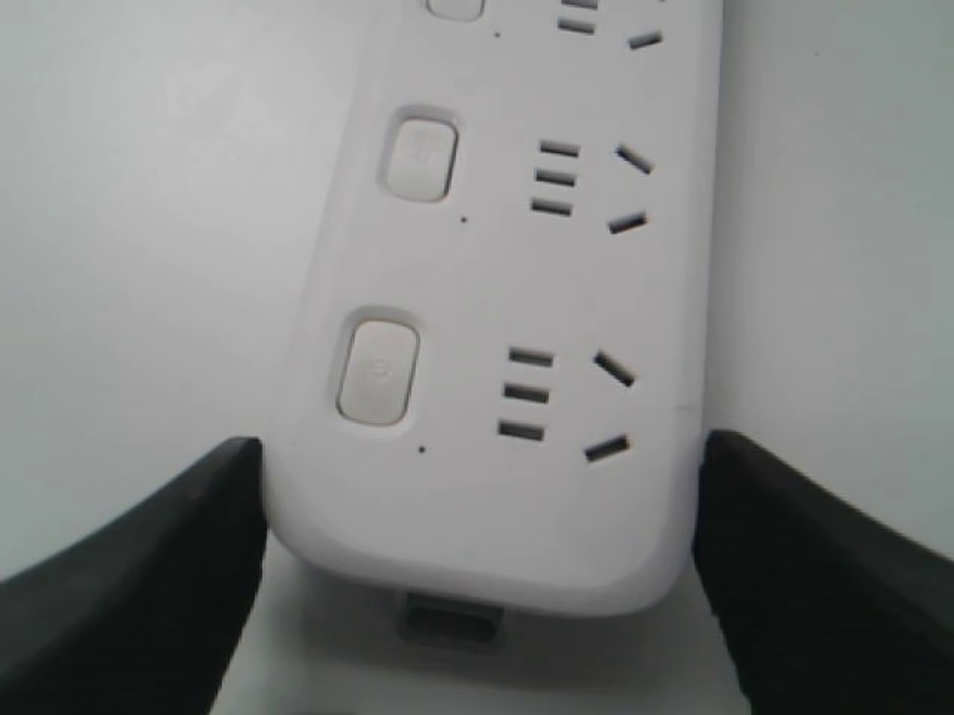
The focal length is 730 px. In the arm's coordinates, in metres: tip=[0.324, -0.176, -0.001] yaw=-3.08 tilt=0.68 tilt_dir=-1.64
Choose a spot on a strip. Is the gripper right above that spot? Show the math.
Strip: at (492, 493)
Going straight down, the gripper lands at: (484, 519)
Error right in the image ≈ 0.000 m
Error up in the image ≈ 0.003 m
Image right, in the arm's axes = (cos(yaw), sin(yaw)) = (cos(-3.08), sin(-3.08)) = (-0.998, -0.062)
Image up, in the arm's axes = (-sin(yaw), cos(yaw)) = (0.062, -0.998)
Move = error right × image right + error up × image up = 0.000 × (-0.998, -0.062) + 0.003 × (0.062, -0.998) = (0.000, -0.003) m
New position = tip + move = (0.324, -0.176) + (0.000, -0.003) = (0.324, -0.179) m
Distance to move = √(0.000² + (-0.003)²) = 0.003 m
Lined up (within 0.02 m)? 0.003 < 0.02, so yes
